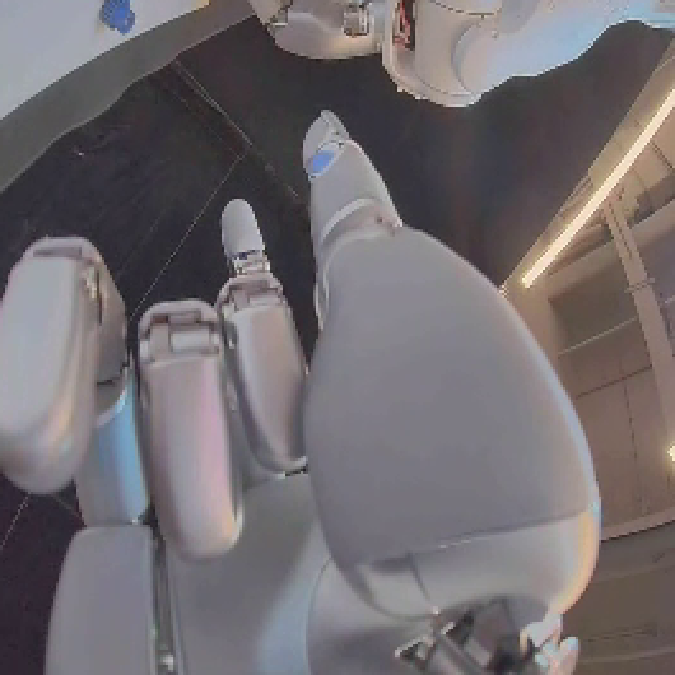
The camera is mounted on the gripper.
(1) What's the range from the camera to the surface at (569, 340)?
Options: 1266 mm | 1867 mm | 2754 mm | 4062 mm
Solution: 2754 mm
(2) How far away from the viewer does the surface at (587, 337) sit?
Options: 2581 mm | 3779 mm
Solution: 2581 mm
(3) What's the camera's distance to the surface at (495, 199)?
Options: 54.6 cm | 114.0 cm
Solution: 114.0 cm
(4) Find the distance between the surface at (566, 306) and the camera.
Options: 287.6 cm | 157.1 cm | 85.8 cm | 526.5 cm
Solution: 287.6 cm
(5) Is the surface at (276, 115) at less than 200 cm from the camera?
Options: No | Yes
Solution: Yes
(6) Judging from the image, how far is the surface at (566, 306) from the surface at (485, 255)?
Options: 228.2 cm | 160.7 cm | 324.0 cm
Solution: 228.2 cm
